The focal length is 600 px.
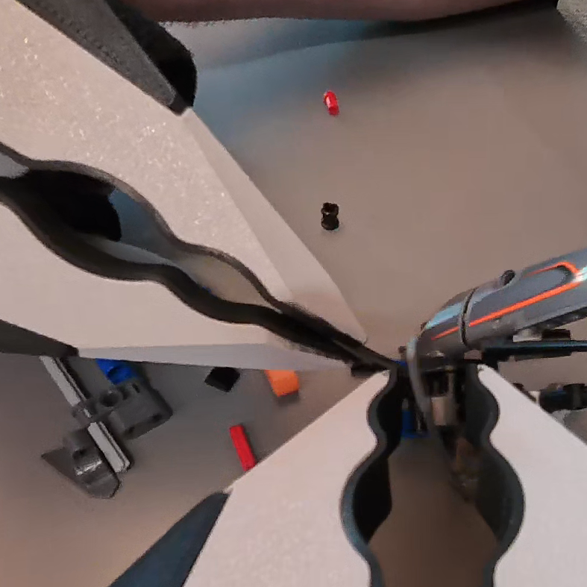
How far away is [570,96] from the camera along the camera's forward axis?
1.054 ft

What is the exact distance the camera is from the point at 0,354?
225 mm

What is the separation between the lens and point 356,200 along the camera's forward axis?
27.2 centimetres

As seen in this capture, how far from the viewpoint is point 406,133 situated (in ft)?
0.987

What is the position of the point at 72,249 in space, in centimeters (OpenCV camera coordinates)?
(-4.6, -0.7, 15.5)

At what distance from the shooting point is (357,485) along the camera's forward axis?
9.2 cm

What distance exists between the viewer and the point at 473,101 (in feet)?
1.042

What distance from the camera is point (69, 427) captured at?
0.206 m

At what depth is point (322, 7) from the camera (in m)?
0.313

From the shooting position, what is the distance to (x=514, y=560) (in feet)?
0.232
